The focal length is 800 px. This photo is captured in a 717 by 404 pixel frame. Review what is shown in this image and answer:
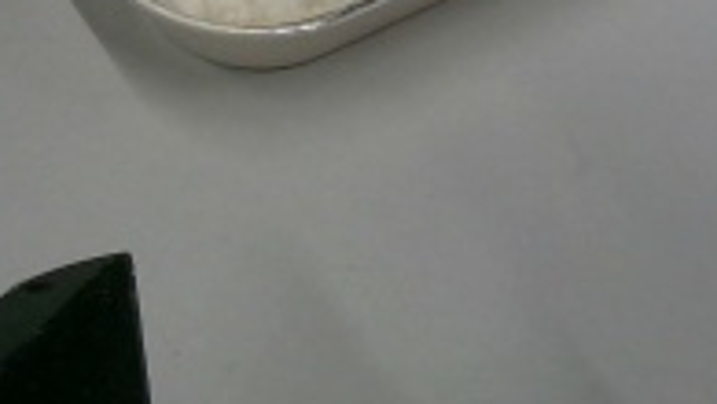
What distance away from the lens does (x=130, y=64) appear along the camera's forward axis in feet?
0.54

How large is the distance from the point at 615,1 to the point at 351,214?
0.278 feet

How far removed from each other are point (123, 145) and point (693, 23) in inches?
5.02

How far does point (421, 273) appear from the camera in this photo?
143 mm

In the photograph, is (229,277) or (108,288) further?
(229,277)

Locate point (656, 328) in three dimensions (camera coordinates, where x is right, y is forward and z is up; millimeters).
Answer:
(54, 140, -23)

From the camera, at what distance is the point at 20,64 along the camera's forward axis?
162 mm

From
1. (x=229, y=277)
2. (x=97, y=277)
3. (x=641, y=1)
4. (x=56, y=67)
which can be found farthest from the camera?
(x=641, y=1)

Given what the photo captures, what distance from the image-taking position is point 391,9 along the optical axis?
15.9 cm

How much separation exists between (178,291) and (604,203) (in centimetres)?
8.1

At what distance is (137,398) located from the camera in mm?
92

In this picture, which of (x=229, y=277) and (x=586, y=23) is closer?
(x=229, y=277)

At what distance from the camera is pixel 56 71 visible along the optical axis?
0.529 ft

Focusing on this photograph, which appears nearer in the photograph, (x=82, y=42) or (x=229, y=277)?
(x=229, y=277)

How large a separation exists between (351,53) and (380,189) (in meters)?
0.03

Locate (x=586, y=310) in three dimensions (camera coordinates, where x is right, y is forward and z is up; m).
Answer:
(0.042, 0.141, -0.020)

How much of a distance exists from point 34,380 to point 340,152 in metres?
0.09

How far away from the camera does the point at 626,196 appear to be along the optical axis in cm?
15.4

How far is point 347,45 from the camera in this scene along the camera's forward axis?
0.17m

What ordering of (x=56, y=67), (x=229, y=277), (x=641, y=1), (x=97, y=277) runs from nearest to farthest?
(x=97, y=277) → (x=229, y=277) → (x=56, y=67) → (x=641, y=1)

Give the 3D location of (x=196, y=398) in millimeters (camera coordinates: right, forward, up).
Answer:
(-25, 130, -31)

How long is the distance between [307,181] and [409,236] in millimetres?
22

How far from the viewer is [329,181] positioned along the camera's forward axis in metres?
0.15
